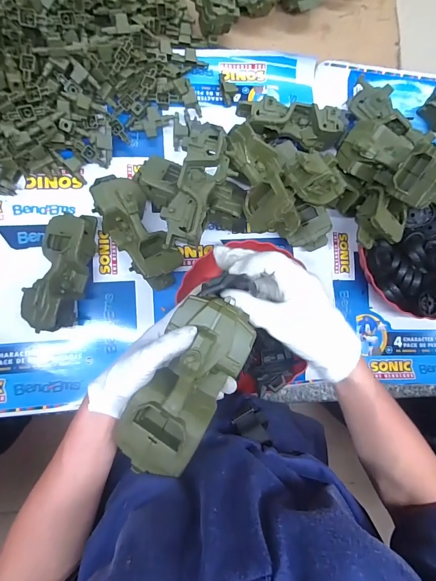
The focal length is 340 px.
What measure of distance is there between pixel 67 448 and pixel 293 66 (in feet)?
2.351

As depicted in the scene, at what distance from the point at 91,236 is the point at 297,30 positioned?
0.565 metres

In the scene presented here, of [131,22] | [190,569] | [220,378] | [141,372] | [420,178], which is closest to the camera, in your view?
[190,569]

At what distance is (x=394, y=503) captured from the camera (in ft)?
1.173

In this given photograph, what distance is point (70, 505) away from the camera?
0.322 meters

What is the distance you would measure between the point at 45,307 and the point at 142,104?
0.377 meters

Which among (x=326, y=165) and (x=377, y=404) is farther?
(x=326, y=165)

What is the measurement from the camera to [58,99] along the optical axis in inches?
21.12

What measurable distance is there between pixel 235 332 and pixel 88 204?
41.0 centimetres

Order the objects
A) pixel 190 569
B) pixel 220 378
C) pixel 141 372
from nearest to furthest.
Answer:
pixel 190 569, pixel 141 372, pixel 220 378

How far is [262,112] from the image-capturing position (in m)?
0.567

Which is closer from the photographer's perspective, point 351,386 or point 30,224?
point 351,386

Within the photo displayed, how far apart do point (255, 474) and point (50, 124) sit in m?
0.564

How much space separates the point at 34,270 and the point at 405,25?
87.0cm

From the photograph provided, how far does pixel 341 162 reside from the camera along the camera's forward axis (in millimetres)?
554

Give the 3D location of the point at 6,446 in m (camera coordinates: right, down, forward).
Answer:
(-0.400, 0.295, 0.635)

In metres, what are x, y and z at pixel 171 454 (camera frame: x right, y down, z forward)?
(-0.044, 0.155, 0.317)

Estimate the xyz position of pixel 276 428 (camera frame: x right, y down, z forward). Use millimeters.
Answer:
(75, 177, 429)

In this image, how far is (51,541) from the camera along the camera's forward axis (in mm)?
310

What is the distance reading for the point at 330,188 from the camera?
0.533 m

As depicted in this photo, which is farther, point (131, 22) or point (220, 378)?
point (131, 22)

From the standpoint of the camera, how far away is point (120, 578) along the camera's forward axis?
0.206 meters

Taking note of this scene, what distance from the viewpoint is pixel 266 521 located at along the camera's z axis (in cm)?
23.4
